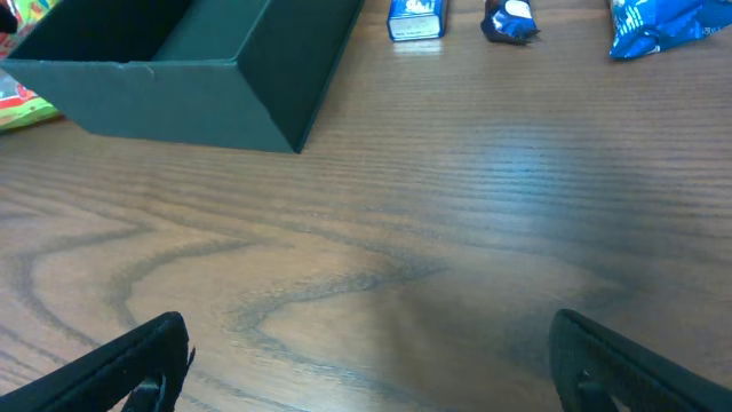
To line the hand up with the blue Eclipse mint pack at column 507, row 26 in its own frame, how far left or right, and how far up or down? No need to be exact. right: 0.09 m, then up: 0.08 m
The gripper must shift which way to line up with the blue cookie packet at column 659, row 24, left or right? right
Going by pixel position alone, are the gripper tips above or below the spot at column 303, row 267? below
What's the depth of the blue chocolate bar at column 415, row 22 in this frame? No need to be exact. approximately 0.26 m
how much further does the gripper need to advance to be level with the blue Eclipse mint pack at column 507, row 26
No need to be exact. approximately 0.19 m
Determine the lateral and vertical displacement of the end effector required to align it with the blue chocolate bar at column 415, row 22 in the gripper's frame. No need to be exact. right: 0.04 m, then up: 0.08 m
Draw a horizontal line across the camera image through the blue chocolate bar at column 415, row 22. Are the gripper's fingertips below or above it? below
